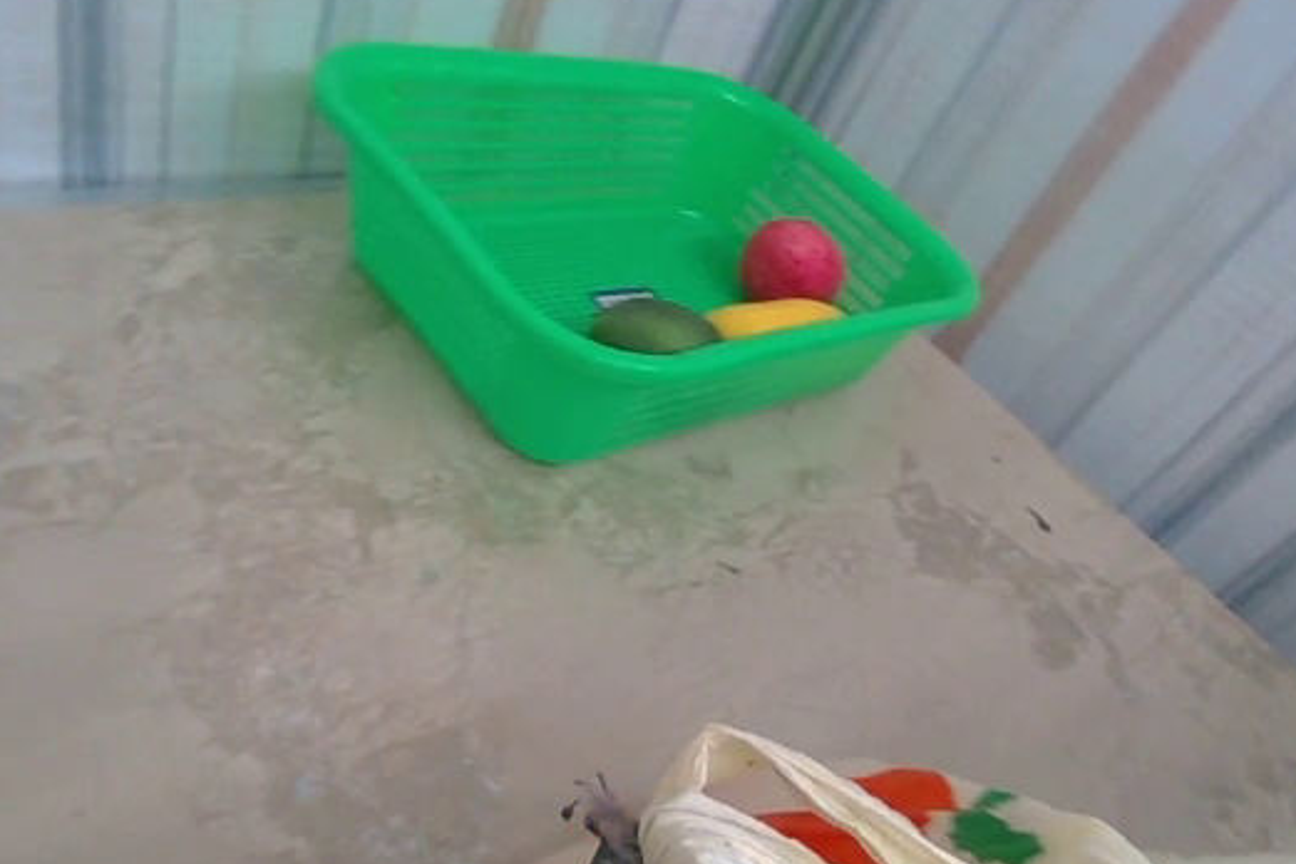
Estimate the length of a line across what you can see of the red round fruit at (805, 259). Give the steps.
Actual size ~ 6.6 cm
Edge pixels: (743, 258), (843, 261)
Apparent size = sqrt((843 - 743)**2 + (261 - 258)**2) = 100 px
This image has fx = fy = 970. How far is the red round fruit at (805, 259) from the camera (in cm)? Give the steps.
Depth = focal length * actual size / apparent size = 970 * 6.6 / 100 = 64.0 cm
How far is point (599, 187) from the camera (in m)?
0.664
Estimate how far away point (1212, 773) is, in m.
0.536
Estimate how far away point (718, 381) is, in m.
0.483
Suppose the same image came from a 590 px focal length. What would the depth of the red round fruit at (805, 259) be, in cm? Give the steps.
Depth = focal length * actual size / apparent size = 590 * 6.6 / 100 = 38.9 cm
